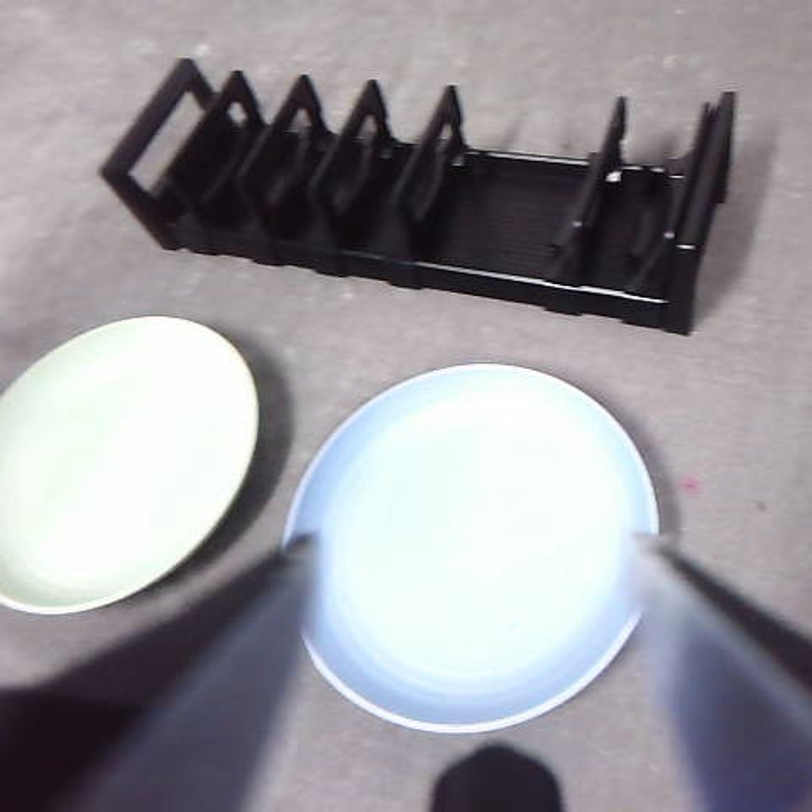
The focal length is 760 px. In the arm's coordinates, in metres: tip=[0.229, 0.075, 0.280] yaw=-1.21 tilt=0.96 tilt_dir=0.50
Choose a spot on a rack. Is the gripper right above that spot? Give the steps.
Rack: pixel (415, 210)
Going straight down, the gripper lands at: (582, 768)
Gap right in the image ≈ -0.087 m
Gap up in the image ≈ 0.322 m
Image right, in the arm's axes = (cos(yaw), sin(yaw)) = (cos(-1.21), sin(-1.21)) = (0.353, -0.936)
Image up, in the arm's axes = (-sin(yaw), cos(yaw)) = (0.936, 0.353)
Move = gap right * image right + gap up * image up = -0.087 * (0.353, -0.936) + 0.322 * (0.936, 0.353) = (0.271, 0.195) m
New position = tip + move = (0.229, 0.075) + (0.271, 0.195) = (0.500, 0.270) m
Length of the move = sqrt(0.271^2 + 0.195^2) = 0.334 m
Lined up (within 0.02 m)? 0.334 >= 0.02, so no
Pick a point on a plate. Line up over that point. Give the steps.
Plate: pixel (471, 511)
Going straight down, the gripper lands at: (582, 768)
Gap right in the image ≈ -0.055 m
Gap up in the image ≈ 0.130 m
Image right, in the arm's axes = (cos(yaw), sin(yaw)) = (cos(-1.21), sin(-1.21)) = (0.353, -0.936)
Image up, in the arm's axes = (-sin(yaw), cos(yaw)) = (0.936, 0.353)
Move = gap right * image right + gap up * image up = -0.055 * (0.353, -0.936) + 0.130 * (0.936, 0.353) = (0.102, 0.097) m
New position = tip + move = (0.229, 0.075) + (0.102, 0.097) = (0.331, 0.172) m
Length of the move = sqrt(0.102^2 + 0.097^2) = 0.141 m
Lined up to begin with (within 0.02 m)? 0.141 >= 0.02, so no
